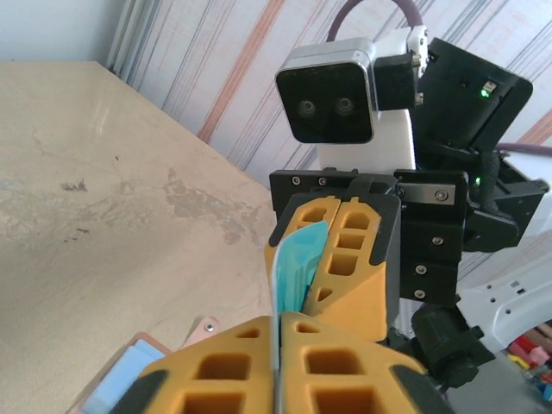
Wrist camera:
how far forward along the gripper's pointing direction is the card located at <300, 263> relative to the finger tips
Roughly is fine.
3 cm
